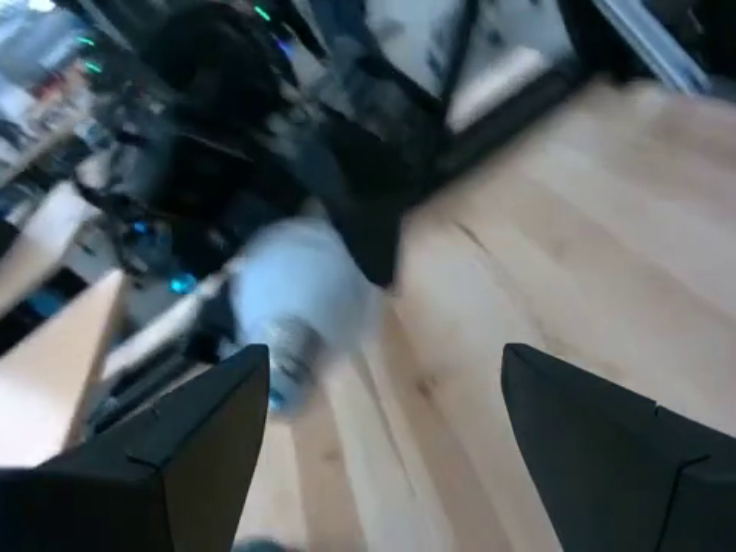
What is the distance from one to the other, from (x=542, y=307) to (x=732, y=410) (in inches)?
5.23

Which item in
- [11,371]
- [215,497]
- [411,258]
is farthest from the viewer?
[11,371]

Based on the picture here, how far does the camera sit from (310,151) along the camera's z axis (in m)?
0.207

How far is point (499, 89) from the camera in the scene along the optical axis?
1.886 ft

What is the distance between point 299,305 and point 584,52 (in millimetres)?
478

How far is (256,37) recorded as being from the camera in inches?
9.09

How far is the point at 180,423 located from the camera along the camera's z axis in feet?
0.220

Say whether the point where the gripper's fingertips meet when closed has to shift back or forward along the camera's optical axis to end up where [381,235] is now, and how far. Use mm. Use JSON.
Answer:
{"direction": "forward", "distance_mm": 89}

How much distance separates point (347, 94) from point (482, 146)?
342 millimetres

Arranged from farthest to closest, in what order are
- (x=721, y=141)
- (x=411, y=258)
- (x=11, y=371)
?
(x=11, y=371)
(x=411, y=258)
(x=721, y=141)

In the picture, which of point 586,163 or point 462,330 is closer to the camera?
point 462,330

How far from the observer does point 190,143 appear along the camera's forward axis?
0.214m

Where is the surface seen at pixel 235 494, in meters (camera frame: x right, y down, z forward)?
(-0.023, 0.037, 0.083)

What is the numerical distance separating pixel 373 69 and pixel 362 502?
0.914 feet

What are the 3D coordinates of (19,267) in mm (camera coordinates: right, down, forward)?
(-1440, -35, 1972)

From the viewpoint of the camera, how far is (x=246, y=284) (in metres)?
0.174

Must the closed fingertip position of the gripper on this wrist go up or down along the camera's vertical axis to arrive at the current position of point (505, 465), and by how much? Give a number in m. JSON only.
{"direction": "down", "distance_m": 0.096}

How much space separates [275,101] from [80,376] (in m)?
0.789

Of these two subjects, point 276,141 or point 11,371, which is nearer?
point 276,141

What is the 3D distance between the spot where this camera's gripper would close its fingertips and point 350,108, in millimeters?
144

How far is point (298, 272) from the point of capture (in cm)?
16.7

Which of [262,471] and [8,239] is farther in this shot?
[8,239]

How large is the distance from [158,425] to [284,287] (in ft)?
0.319

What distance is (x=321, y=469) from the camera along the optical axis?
1.257 feet

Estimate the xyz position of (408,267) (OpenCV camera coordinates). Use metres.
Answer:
(0.039, -0.008, 0.489)

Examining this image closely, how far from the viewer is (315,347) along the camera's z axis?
0.146 meters

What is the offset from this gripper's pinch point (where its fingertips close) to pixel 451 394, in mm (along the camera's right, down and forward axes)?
(55, 67, 254)
